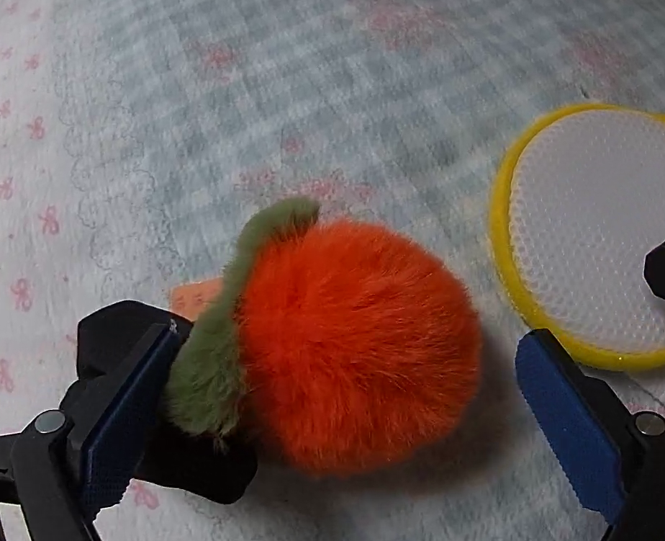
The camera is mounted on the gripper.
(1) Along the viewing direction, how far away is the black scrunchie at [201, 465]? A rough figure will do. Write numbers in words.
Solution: Eleven centimetres
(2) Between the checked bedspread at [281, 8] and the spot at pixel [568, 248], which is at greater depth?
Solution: The checked bedspread at [281, 8]
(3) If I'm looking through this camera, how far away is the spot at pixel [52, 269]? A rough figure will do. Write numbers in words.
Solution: Sixteen centimetres
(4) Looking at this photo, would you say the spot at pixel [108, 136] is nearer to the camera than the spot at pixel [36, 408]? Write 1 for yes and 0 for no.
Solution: 0
